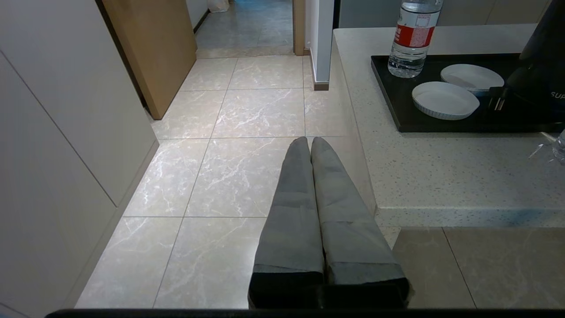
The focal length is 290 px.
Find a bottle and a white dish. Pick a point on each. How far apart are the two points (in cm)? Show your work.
Bottle: pixel (418, 17), depth ≈ 48.4 cm
White dish: pixel (444, 100), depth ≈ 48.7 cm
Offset in the image plane ≈ 14.7 cm
Depth offset = 48.7 - 48.4 = 0.3 cm
Total distance = √(offset in the image plane² + depth offset²) = √(14.7² + 0.3²) = 14.7 cm
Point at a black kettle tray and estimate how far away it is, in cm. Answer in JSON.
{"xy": [522, 118], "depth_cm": 45.6}
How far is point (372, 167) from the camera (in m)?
0.398
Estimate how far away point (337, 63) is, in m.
0.686
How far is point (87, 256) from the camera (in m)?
1.164
